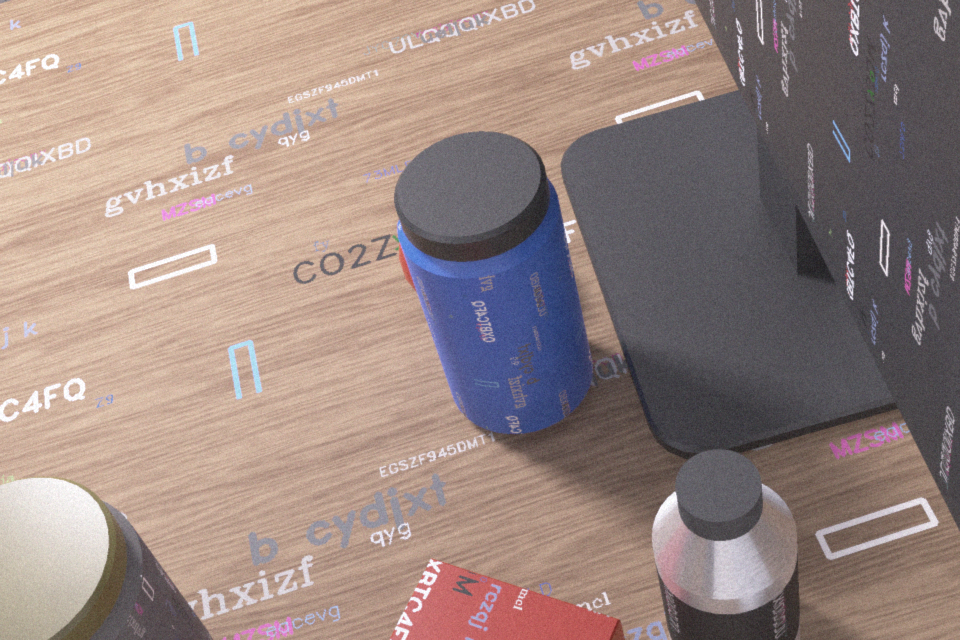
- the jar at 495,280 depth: 578 mm
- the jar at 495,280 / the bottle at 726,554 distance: 148 mm
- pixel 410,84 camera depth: 840 mm
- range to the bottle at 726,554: 503 mm
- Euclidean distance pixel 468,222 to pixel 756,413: 167 mm
